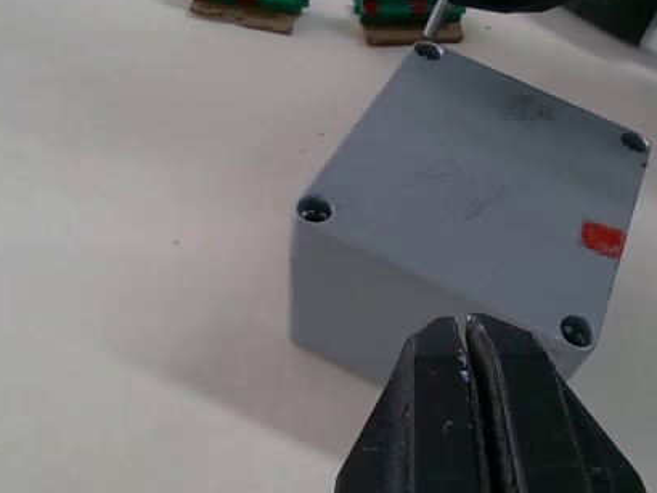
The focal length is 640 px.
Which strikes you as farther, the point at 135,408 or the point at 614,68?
the point at 614,68

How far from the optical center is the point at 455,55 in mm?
178

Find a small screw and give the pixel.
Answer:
[437,20]

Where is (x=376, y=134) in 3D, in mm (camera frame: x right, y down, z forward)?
(12, -28, 159)

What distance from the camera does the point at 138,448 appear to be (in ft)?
0.54

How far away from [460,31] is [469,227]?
161 millimetres

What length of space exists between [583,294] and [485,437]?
77mm

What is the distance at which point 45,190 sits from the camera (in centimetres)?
21.1

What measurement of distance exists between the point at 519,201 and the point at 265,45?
150mm

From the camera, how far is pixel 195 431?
0.17 m

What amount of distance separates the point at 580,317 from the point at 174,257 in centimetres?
12.3

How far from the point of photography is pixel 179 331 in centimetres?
18.5

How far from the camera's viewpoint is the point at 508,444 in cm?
6.3

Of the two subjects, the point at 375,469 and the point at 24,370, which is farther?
the point at 24,370

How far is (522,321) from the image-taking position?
127 mm

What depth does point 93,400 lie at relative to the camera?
0.17m

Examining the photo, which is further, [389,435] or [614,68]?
[614,68]

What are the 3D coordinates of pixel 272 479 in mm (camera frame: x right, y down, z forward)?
(-14, 60, 161)
